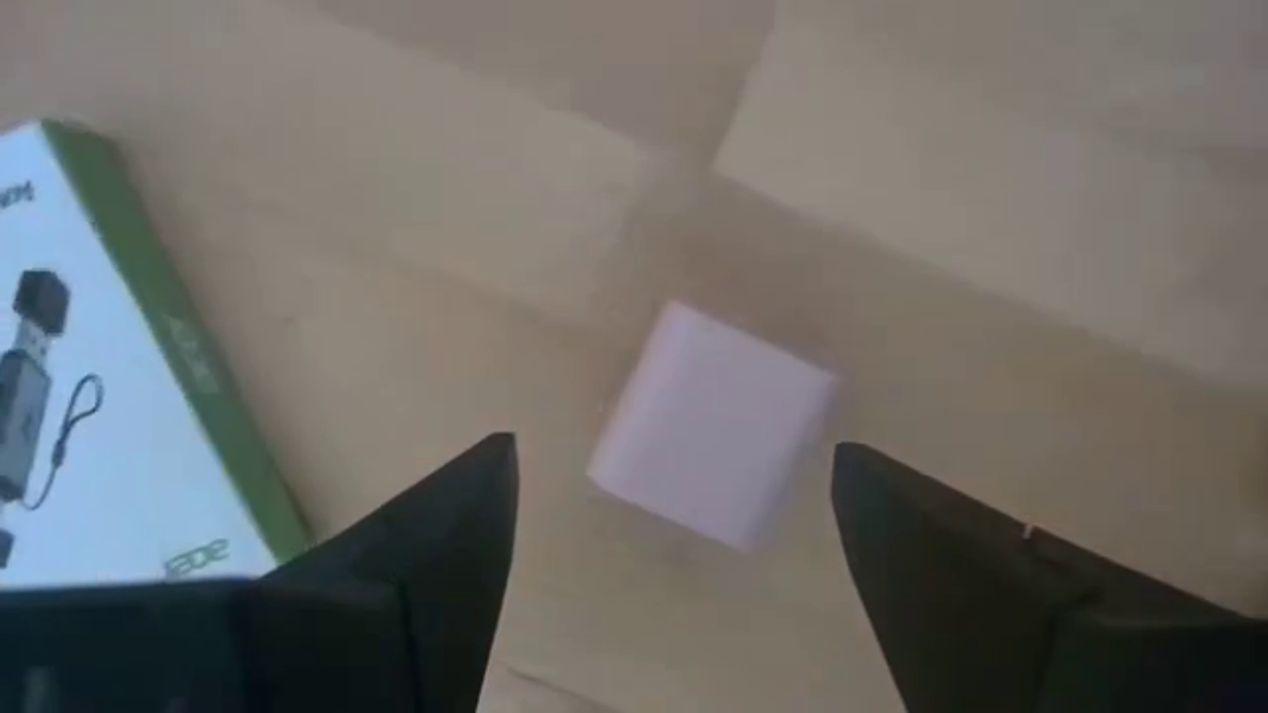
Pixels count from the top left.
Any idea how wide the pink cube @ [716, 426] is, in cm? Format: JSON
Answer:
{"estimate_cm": 3.9}
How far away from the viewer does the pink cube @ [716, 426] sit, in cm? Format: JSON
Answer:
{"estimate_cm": 13.1}
